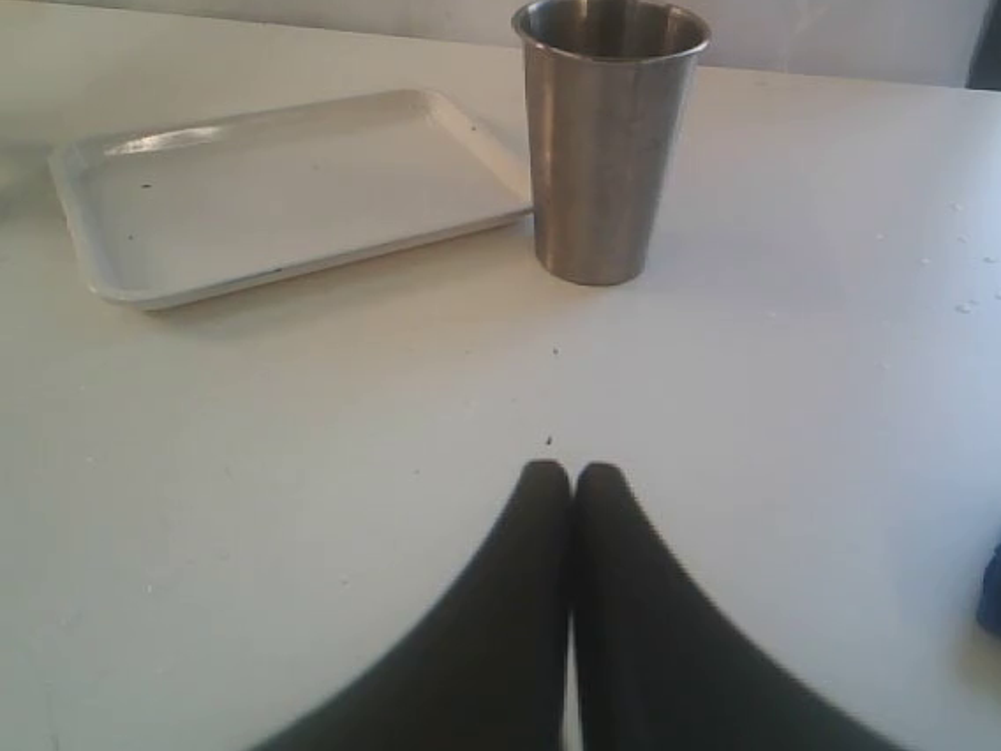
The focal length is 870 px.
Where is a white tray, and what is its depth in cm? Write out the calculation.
Position in the image: (201, 210)
Edges: (73, 234), (503, 148)
Size in pixels = sqrt((503 - 73)**2 + (234 - 148)**2) = 439 px
True size ~ 24.8 cm
Depth = focal length * true size / size in pixels = 870 * 24.8 / 439 = 49.1 cm
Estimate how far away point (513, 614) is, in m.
0.08
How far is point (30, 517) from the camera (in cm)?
32.1
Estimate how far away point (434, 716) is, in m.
0.06
